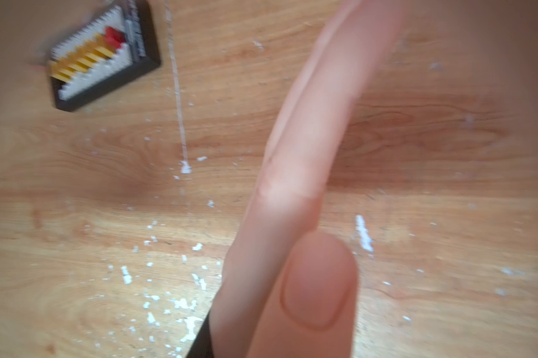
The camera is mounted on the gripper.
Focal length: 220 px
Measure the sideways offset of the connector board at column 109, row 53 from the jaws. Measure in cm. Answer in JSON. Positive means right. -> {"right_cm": -15.6}
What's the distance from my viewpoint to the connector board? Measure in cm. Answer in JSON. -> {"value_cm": 22.9}
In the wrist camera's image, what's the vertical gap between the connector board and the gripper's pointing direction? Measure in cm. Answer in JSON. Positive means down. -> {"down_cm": -10.5}
